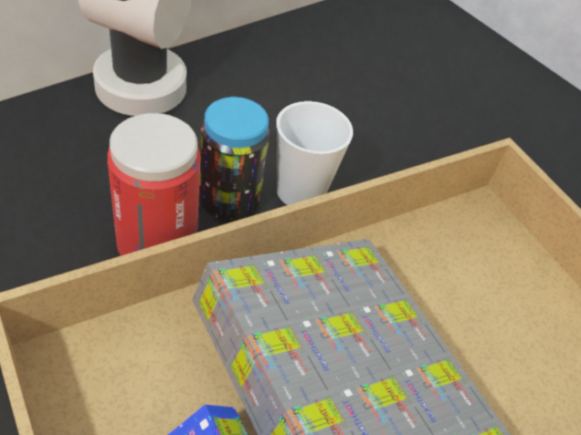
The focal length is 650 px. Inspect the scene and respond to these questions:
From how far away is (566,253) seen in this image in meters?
0.745

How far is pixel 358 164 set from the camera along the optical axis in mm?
830

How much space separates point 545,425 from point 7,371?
19.17 inches

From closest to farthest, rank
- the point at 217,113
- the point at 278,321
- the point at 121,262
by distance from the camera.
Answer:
the point at 278,321 → the point at 121,262 → the point at 217,113

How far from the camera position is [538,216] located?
2.521ft

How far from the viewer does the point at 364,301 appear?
0.609 metres

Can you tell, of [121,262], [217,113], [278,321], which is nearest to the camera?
[278,321]

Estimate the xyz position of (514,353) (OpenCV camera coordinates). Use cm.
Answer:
(23.2, 14.1, 67.2)

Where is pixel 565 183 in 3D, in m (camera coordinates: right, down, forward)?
(0.364, -0.045, 0.860)

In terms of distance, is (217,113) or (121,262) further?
(217,113)

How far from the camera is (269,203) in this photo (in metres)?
0.766

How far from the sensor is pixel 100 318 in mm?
634

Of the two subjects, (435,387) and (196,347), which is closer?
(435,387)

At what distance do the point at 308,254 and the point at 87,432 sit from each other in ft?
0.829

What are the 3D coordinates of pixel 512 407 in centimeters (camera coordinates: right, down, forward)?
(21.5, 18.5, 63.1)

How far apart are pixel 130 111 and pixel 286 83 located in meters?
0.226

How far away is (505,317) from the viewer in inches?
27.56

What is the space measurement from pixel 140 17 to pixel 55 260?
0.284 meters

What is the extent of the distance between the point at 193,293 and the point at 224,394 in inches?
4.55

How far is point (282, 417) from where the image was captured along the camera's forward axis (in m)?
0.495

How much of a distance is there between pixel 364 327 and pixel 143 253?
8.41 inches

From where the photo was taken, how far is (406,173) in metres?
0.721
